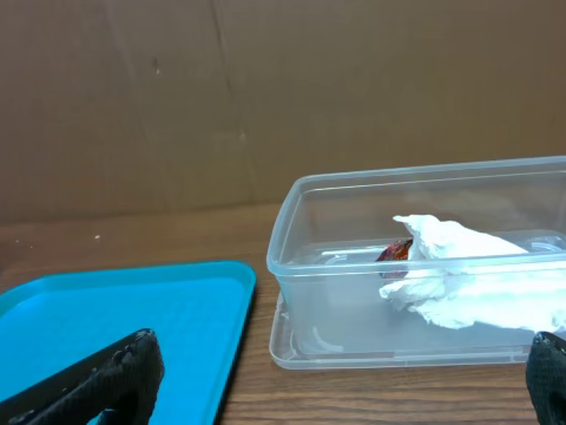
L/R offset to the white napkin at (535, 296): 17cm right
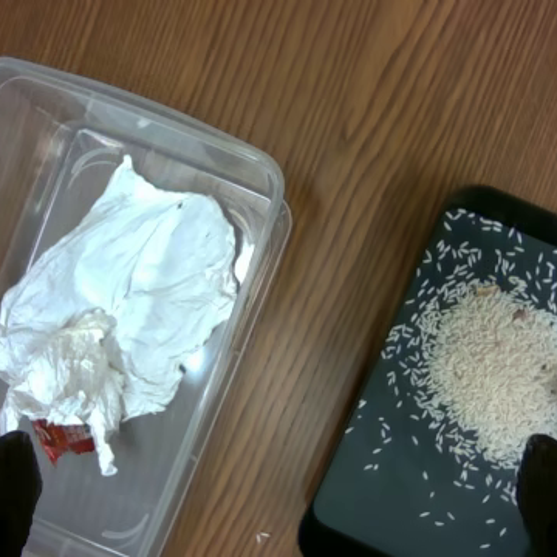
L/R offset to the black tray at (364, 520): 6cm right
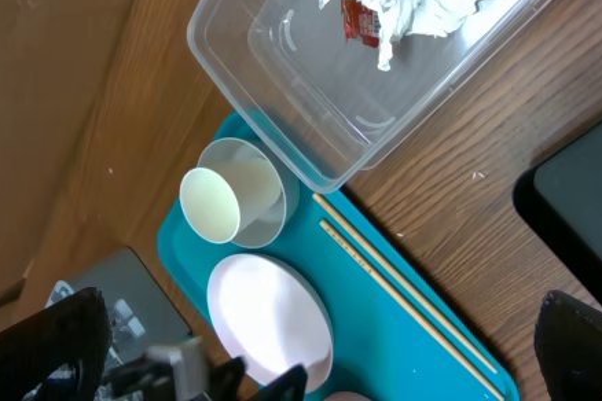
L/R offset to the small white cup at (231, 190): 8cm left
